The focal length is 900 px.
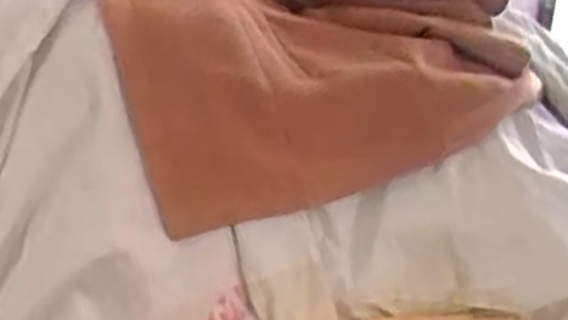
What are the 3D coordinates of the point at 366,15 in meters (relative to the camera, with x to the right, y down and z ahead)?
(0.096, -0.169, 1.057)

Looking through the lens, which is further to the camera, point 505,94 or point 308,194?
point 505,94

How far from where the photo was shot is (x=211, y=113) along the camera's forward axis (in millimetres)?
901

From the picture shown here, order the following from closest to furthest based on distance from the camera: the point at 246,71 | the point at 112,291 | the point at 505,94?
the point at 112,291 < the point at 246,71 < the point at 505,94

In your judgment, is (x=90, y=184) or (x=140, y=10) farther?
(x=140, y=10)

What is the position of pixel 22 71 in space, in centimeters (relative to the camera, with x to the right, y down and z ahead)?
(-26.2, -8.9, 88.6)

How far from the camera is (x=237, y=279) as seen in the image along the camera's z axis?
2.831 feet

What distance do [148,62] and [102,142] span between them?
0.397 feet

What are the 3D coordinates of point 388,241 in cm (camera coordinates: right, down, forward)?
(10.5, 8.2, 91.3)

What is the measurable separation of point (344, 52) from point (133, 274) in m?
0.353

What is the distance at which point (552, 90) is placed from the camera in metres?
1.105

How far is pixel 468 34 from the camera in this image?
1.060 meters

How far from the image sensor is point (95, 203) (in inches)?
32.89

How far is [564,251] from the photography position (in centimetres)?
91.6

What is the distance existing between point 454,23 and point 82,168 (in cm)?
48.8

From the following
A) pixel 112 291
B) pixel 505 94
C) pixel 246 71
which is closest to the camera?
pixel 112 291

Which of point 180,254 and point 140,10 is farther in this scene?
point 140,10

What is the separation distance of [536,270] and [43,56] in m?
0.534

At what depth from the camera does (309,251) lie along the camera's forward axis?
2.927 feet

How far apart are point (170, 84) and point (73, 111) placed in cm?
11.0

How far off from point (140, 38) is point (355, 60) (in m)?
0.240

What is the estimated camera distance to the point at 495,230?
89.4 cm

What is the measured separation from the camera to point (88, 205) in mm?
834
